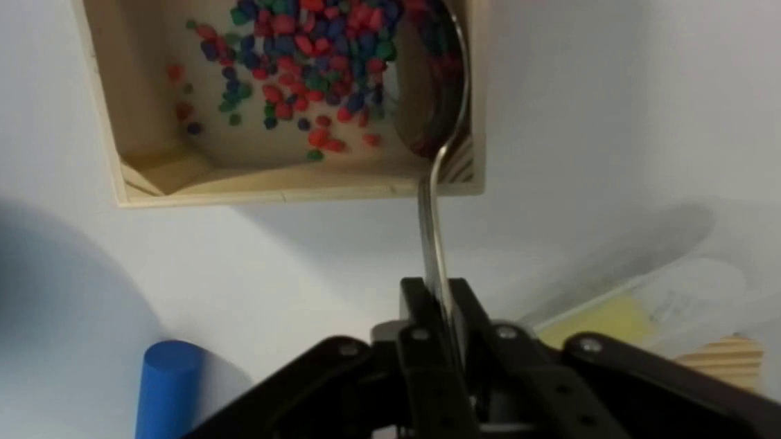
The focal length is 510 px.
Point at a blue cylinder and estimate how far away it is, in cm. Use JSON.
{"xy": [174, 357], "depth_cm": 26.9}
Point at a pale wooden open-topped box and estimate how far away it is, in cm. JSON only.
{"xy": [242, 165], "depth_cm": 23.9}
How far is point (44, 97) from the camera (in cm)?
23.9
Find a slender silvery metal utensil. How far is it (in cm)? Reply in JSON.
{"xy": [430, 42], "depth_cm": 20.8}
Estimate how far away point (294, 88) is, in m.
0.227
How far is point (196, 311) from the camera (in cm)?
27.5
